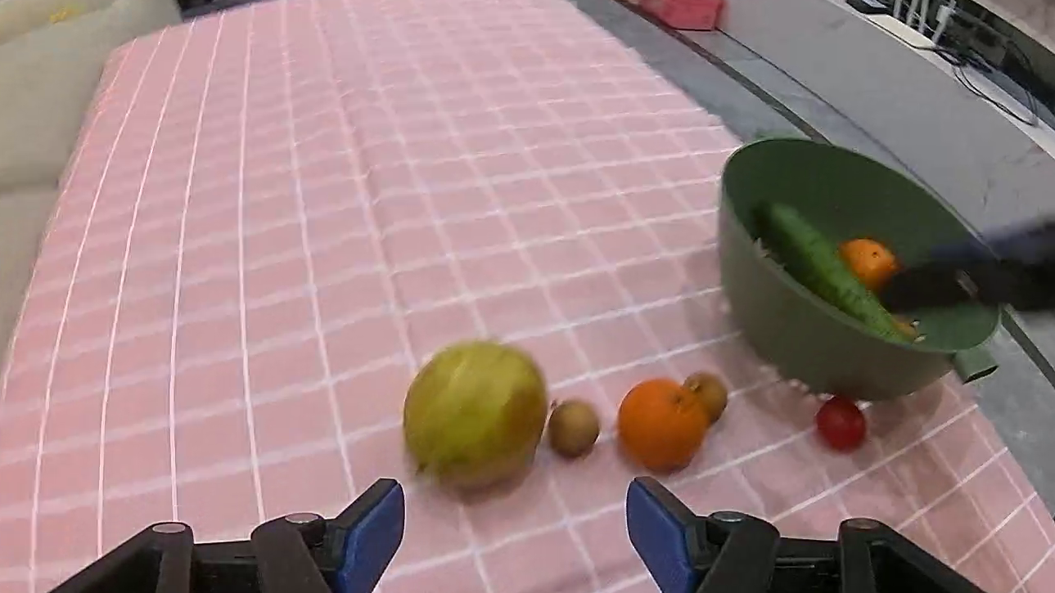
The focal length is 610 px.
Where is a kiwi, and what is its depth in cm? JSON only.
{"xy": [574, 428], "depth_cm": 29.4}
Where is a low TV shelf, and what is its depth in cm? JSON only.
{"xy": [881, 38], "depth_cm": 129.4}
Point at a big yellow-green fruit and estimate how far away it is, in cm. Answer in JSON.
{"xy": [475, 414], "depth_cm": 25.6}
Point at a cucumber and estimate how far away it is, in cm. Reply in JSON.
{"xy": [831, 271], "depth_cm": 35.2}
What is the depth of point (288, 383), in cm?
32.7
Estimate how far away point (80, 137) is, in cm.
53.7
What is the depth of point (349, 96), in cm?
55.2
